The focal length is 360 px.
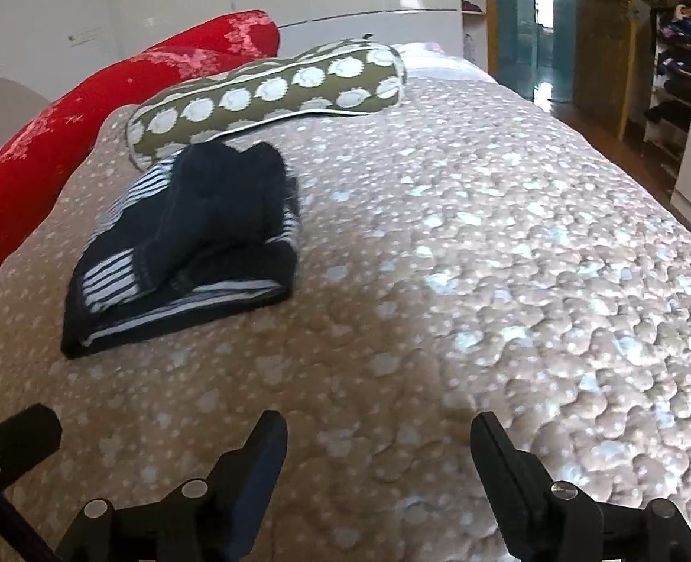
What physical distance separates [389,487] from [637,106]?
2546 millimetres

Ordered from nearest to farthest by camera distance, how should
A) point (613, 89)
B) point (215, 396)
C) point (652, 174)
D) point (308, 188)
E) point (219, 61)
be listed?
1. point (215, 396)
2. point (308, 188)
3. point (219, 61)
4. point (652, 174)
5. point (613, 89)

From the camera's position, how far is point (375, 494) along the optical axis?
110 mm

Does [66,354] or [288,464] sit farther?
[66,354]

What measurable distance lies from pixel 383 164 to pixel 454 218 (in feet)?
0.38

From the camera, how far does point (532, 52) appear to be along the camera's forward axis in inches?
90.00

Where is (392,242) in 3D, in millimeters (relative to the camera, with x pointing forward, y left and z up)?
(213, -28, 23)

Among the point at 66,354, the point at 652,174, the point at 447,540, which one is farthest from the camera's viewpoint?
the point at 652,174

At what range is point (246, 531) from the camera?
6.7 cm

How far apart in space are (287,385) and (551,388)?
0.369 feet

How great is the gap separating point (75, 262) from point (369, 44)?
439 millimetres

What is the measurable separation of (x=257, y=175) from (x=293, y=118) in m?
0.32

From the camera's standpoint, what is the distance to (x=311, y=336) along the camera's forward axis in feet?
0.56

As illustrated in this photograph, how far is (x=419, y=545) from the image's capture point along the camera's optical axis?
9.3 cm

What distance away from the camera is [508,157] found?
273 millimetres

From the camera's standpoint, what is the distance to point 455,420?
0.12 m

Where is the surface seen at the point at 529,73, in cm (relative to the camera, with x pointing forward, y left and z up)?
(240.9, -147.4, 179.8)

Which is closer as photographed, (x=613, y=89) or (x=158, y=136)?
(x=158, y=136)

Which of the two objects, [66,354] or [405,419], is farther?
[66,354]

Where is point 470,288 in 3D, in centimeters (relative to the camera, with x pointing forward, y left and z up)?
(17.8, -6.4, -0.3)

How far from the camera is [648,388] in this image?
115 mm

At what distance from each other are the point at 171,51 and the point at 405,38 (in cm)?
147.1

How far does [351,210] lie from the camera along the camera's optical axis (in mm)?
251
